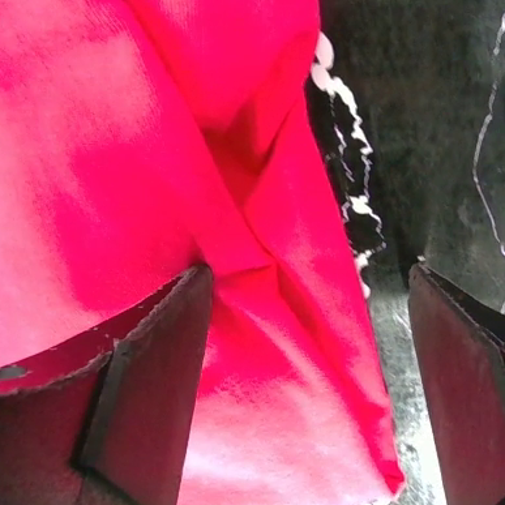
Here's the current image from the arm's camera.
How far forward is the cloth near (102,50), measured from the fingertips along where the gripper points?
0.030 metres

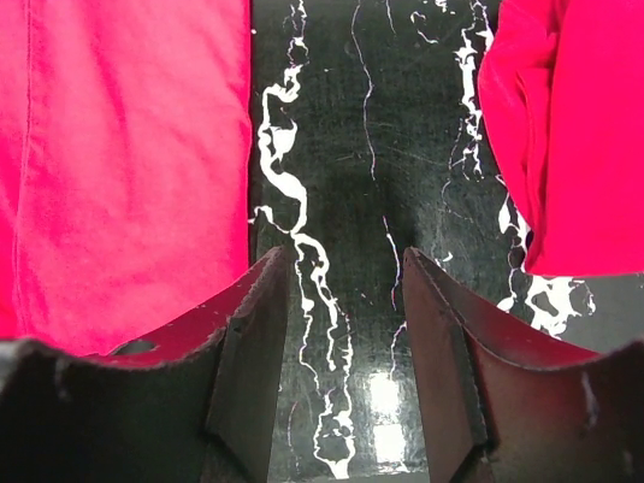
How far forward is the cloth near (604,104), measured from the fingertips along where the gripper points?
0.118 metres

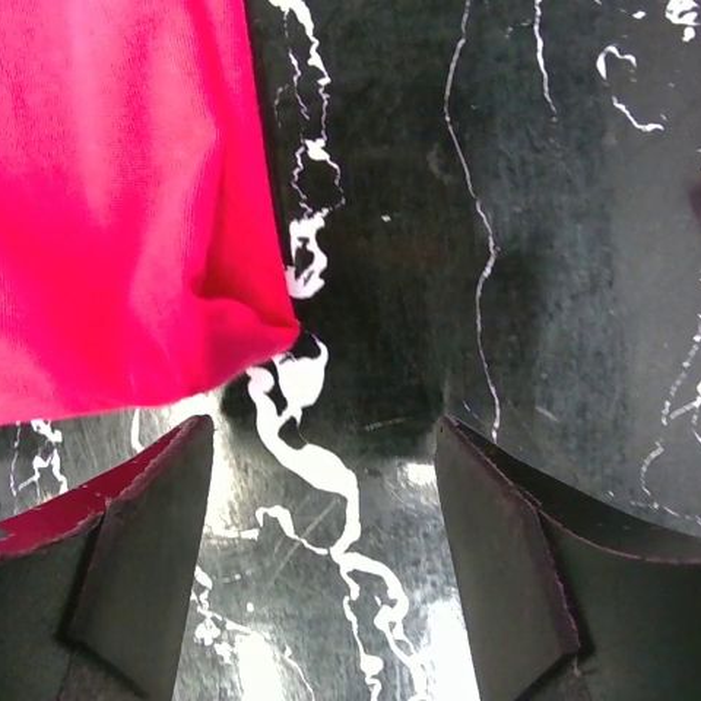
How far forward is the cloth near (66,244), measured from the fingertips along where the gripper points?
0.033 metres

